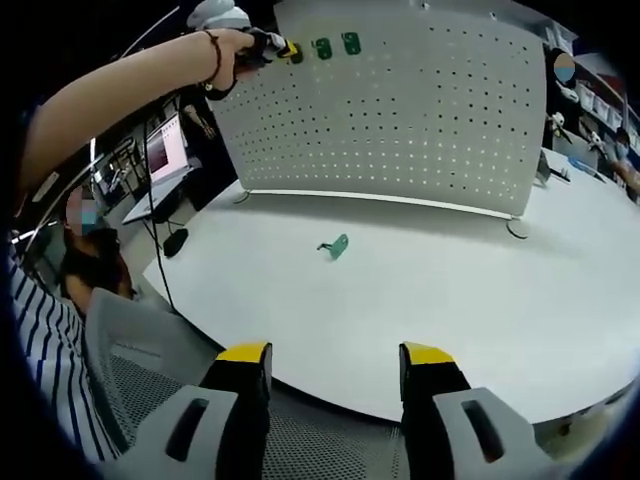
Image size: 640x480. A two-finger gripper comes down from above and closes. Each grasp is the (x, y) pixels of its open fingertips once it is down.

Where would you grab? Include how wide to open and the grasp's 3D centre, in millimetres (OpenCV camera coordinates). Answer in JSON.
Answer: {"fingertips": [[327, 263], [350, 236]], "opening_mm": 65, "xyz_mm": [11, 6, 333]}

